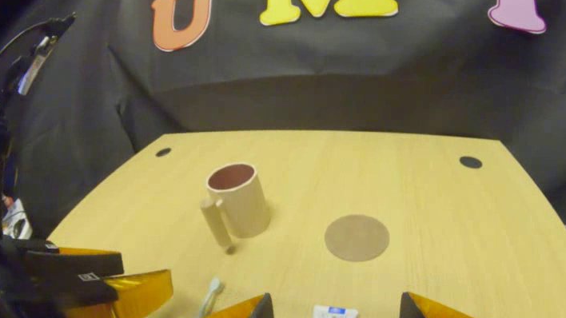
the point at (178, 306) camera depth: 27.2 centimeters
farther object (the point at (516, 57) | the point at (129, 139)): the point at (129, 139)
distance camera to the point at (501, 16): 33.4 centimeters
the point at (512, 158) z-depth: 44.2 centimeters
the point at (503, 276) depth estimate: 20.7 centimeters
